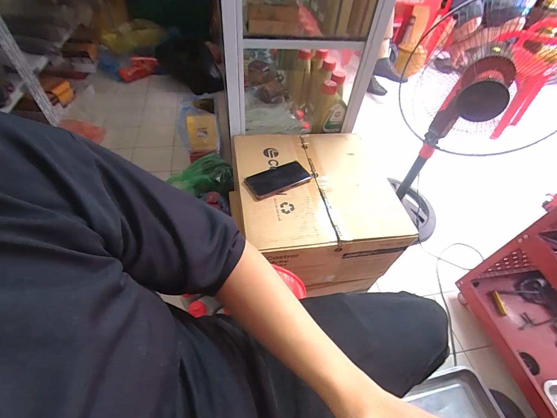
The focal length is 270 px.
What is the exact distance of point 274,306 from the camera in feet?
0.94

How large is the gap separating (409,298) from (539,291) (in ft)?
3.02

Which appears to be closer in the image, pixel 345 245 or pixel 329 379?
pixel 329 379

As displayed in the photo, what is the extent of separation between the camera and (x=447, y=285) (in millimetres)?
1101

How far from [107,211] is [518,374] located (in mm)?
1216

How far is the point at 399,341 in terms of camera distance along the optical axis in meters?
0.40

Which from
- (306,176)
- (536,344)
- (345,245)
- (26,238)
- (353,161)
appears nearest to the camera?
(26,238)

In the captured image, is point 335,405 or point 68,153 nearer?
point 68,153

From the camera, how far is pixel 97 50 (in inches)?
85.81

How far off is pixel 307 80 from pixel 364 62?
0.39 metres

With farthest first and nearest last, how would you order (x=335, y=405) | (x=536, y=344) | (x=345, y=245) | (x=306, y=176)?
(x=536, y=344), (x=306, y=176), (x=345, y=245), (x=335, y=405)

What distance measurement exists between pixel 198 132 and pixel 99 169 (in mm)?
1142

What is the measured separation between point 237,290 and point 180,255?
7.9 cm

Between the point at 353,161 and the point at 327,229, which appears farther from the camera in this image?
the point at 353,161

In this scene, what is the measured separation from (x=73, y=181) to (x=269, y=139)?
2.241 feet

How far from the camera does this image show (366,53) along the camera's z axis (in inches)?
28.83

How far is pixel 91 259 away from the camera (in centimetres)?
16.7

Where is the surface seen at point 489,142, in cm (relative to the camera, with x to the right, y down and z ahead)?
(149.6, -47.0, 190.7)

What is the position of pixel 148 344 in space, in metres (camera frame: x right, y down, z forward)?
(-0.090, 0.094, 0.187)

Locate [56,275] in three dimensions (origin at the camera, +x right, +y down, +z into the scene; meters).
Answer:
(-0.124, 0.037, 0.150)

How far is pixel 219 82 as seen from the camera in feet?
6.20

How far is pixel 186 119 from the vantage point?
1.25 m

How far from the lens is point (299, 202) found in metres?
0.67
